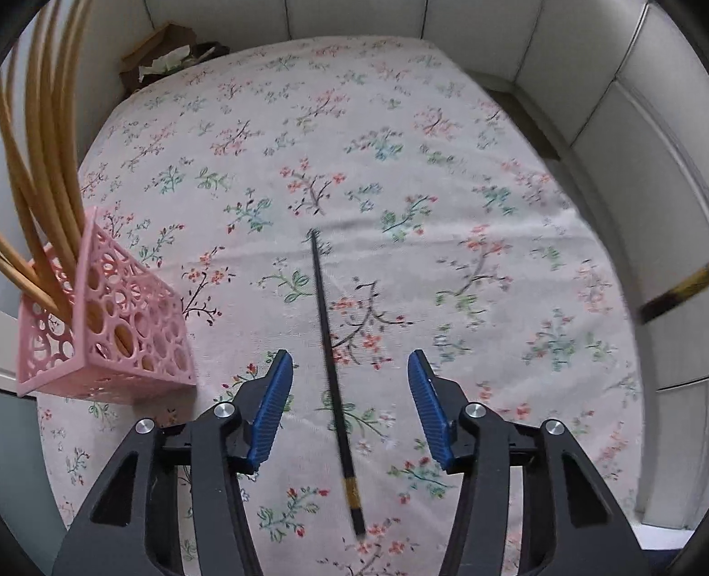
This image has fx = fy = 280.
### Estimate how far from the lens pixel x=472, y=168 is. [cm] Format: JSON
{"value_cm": 21.6}

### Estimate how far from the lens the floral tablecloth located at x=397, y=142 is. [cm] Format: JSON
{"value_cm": 22.3}

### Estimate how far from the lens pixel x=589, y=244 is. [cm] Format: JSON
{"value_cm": 19.1}

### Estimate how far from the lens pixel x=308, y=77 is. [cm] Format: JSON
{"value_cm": 26.3}

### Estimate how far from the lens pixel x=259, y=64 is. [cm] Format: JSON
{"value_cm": 27.9}

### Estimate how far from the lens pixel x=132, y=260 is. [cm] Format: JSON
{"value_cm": 11.7}

